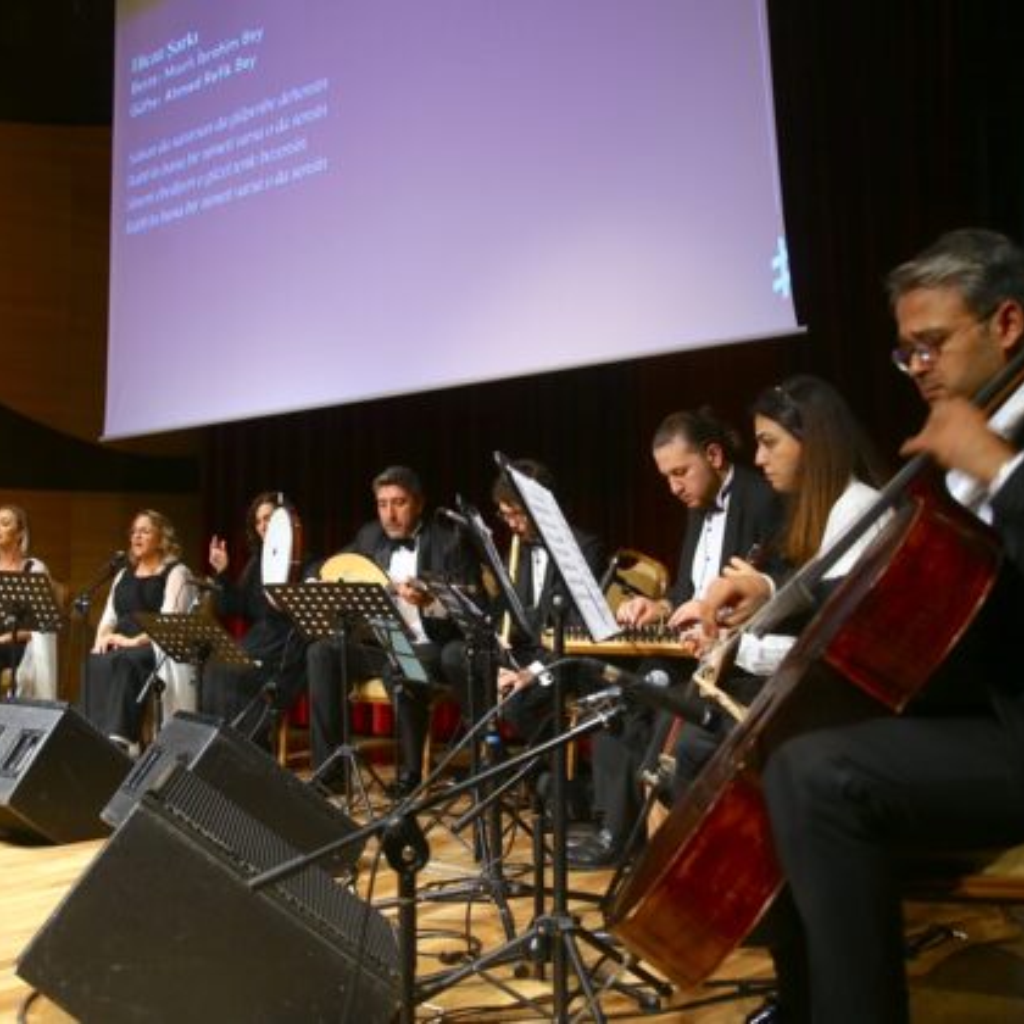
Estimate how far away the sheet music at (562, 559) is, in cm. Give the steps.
Opposite edges: (512, 465), (605, 641)
Physical size across the line of sight ≈ 39.3 cm
Apparent size = √((605 - 512)² + (641 - 465)²) = 199 px
Focal length ≈ 1200 px
Distance = focal length · physical size / apparent size = 1200 · 39.3 / 199 = 237.0 cm
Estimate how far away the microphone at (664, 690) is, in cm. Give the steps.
Opposite edges: (577, 665), (732, 720)
Physical size across the line of sight ≈ 21.6 cm
Apparent size = √((732 - 577)² + (720 - 665)²) = 164 px
Distance = focal length · physical size / apparent size = 1200 · 21.6 / 164 = 158.0 cm
